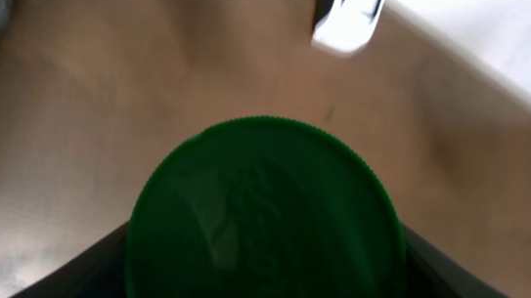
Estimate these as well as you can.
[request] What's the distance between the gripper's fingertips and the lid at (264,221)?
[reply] 0.021 meters
